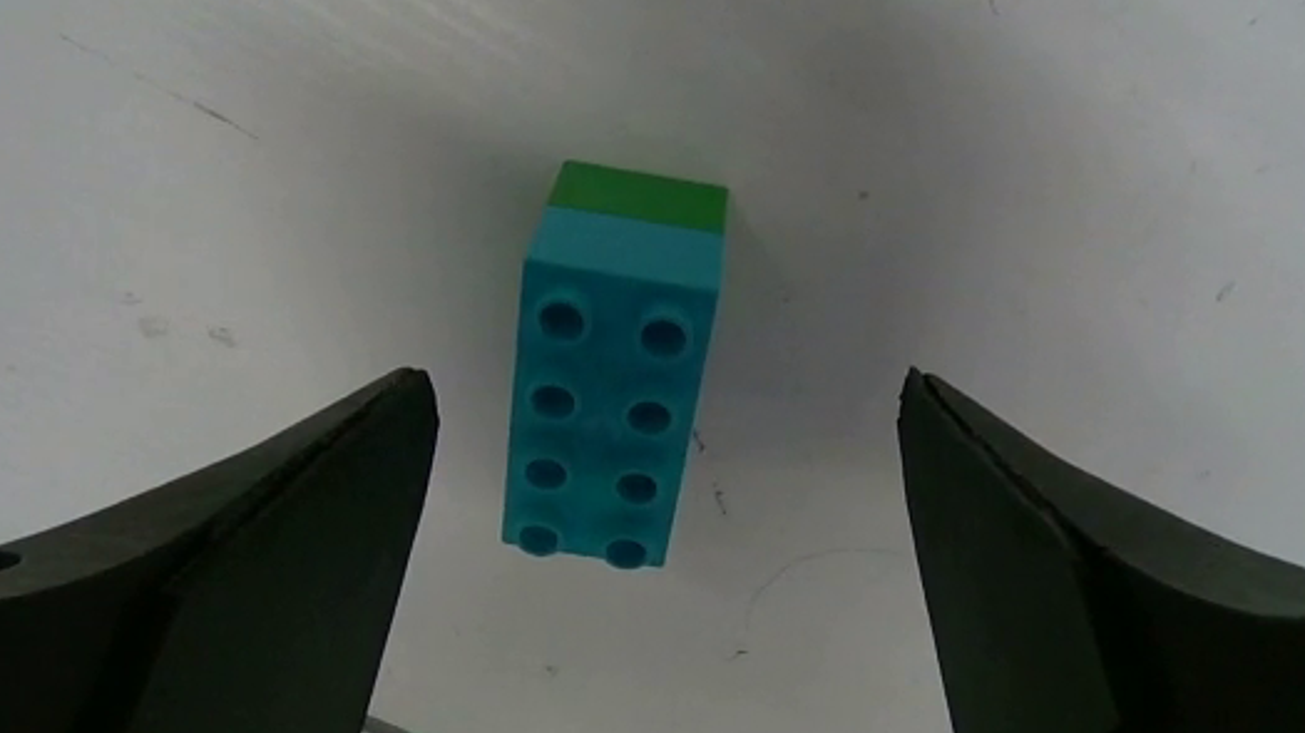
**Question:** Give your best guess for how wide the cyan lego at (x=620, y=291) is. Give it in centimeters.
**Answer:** 3.0

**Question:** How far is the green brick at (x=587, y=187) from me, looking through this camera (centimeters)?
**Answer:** 17.4

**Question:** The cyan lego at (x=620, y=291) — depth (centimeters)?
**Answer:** 15.0

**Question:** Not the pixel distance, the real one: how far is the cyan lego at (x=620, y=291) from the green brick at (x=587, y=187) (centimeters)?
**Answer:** 3.2

